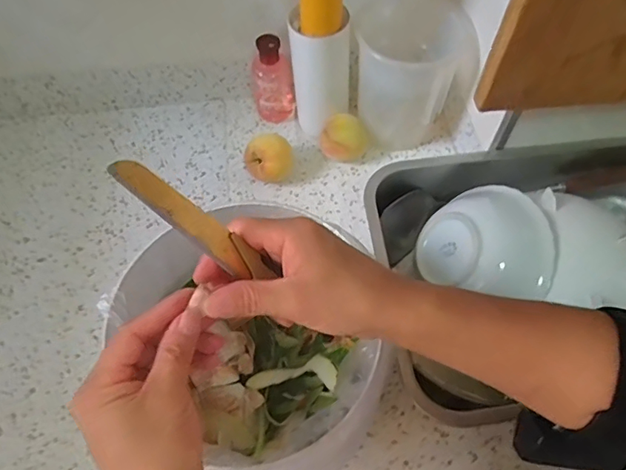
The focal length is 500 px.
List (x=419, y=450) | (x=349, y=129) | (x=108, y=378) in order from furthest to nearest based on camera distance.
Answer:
(x=349, y=129)
(x=419, y=450)
(x=108, y=378)

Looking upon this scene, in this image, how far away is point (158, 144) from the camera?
2.347 ft

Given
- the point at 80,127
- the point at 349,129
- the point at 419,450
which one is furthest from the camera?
the point at 80,127

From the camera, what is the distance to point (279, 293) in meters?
0.288

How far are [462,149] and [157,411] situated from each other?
547 mm

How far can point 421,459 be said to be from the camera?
51.2 cm

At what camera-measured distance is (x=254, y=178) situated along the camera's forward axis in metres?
0.682

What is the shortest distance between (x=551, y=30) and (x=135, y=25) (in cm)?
50.7

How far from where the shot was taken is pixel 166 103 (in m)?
0.749

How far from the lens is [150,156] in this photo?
70.4 cm

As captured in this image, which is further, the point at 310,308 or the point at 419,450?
the point at 419,450

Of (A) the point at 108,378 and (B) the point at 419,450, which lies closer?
(A) the point at 108,378

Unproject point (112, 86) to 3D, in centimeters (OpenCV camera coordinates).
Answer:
(-28.1, -20.9, 71.0)

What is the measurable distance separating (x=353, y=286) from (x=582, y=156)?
45.5cm

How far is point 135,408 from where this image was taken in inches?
10.33

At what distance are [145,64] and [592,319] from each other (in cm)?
62.8

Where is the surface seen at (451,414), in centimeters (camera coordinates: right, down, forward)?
(12.3, 15.9, 44.1)

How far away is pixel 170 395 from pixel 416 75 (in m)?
0.471

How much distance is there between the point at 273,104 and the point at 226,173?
0.122 m

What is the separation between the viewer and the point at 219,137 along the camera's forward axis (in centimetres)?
72.3

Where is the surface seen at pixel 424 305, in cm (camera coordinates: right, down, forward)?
(6.5, 4.1, 28.8)

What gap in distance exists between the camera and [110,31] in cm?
65.7

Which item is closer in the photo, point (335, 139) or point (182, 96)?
point (335, 139)
